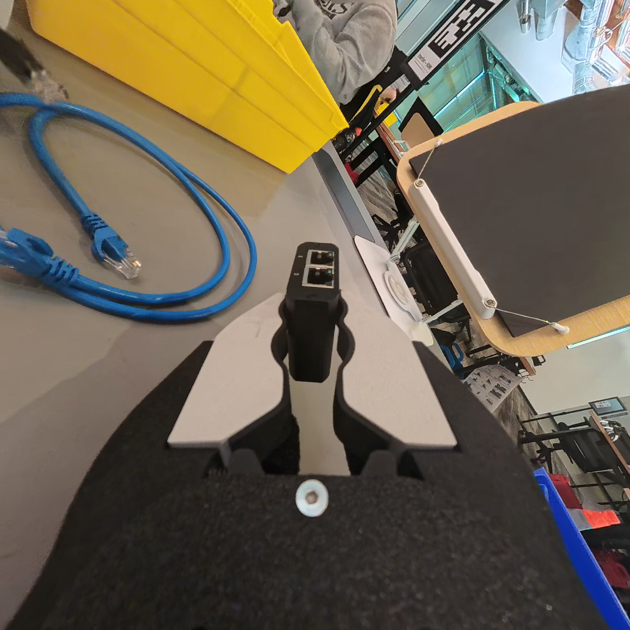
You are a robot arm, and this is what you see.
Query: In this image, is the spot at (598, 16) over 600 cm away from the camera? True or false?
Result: False.
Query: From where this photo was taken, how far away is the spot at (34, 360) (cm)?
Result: The camera is 11.2 cm from the spot at (34, 360).
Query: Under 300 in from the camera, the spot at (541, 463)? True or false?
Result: True.
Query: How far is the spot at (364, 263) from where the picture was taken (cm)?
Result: 45.9 cm or so.
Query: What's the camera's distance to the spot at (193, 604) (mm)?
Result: It's about 38 mm away.
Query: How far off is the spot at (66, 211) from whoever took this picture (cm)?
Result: Roughly 14.9 cm.
